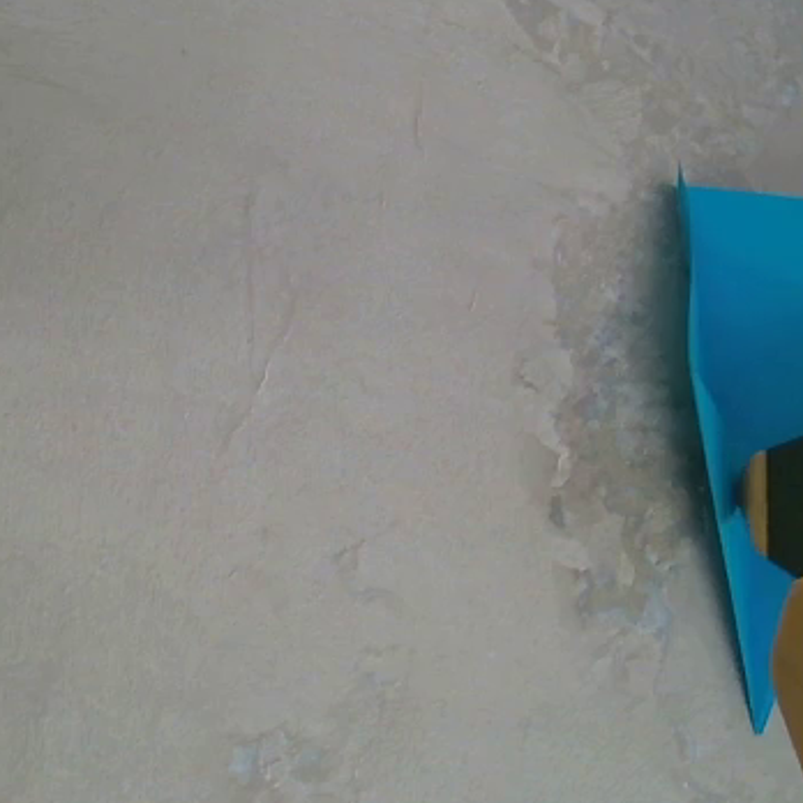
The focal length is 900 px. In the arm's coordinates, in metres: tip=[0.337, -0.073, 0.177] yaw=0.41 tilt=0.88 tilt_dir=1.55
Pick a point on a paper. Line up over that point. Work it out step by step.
Paper: at (785, 268)
Where the gripper would land: (37, 604)
Offset right in the image ≈ 0.283 m
Offset up in the image ≈ 0.131 m
Image right, in the arm's axes = (cos(yaw), sin(yaw)) = (cos(0.41), sin(0.41)) = (0.917, 0.399)
Image up, in the arm's axes = (-sin(yaw), cos(yaw)) = (-0.399, 0.917)
Move = offset right × image right + offset up × image up = 0.283 × (0.917, 0.399) + 0.131 × (-0.399, 0.917) = (0.207, 0.233) m
Goal = tip + move = (0.337, -0.073) + (0.207, 0.233) = (0.544, 0.160) m
Distance to move = √(0.207² + 0.233²) = 0.312 m
Lined up before moving (within 0.02 m)? 0.312 ≥ 0.02, so no
